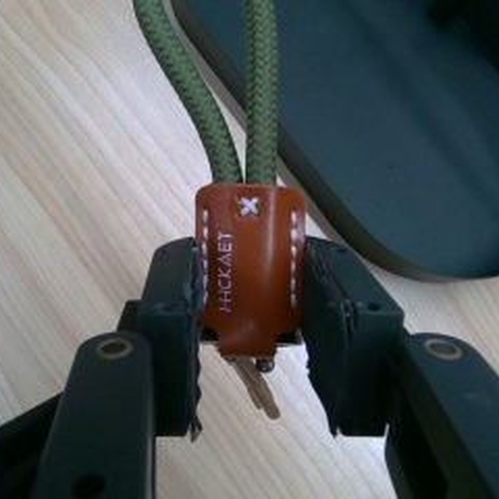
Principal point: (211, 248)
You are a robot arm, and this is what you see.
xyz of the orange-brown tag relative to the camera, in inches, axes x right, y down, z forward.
0.3, -0.3, 3.7
